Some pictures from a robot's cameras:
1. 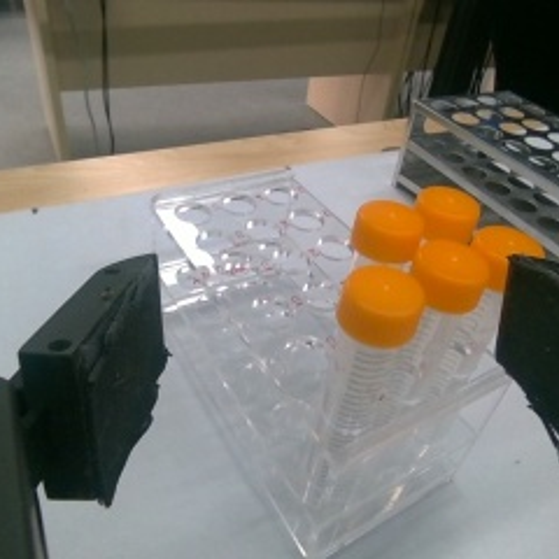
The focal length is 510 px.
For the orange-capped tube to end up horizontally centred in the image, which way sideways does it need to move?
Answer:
left
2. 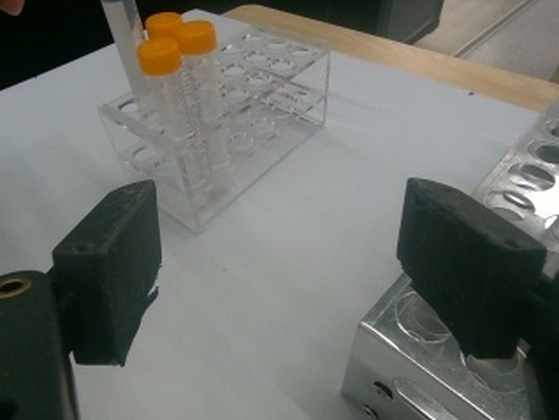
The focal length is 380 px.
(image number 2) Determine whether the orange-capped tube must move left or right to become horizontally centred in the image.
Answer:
right
